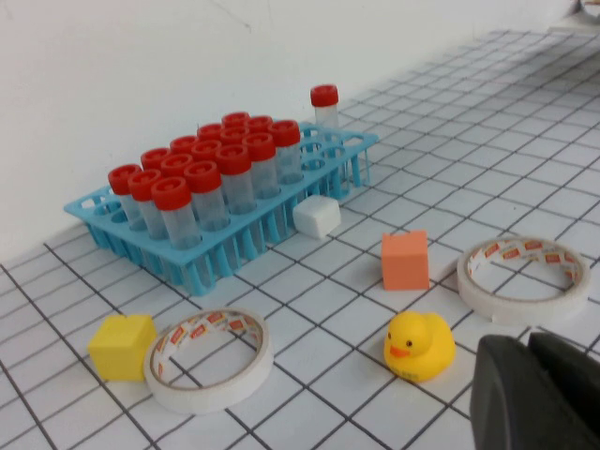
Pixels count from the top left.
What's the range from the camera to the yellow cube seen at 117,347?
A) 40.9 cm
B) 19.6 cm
A
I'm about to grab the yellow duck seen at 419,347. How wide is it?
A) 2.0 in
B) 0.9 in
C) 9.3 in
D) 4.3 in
A
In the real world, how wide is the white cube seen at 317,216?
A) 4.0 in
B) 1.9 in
B
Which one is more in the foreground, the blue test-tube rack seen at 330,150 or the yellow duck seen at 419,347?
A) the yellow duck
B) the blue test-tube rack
A
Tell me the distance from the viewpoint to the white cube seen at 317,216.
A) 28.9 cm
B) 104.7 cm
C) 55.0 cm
C
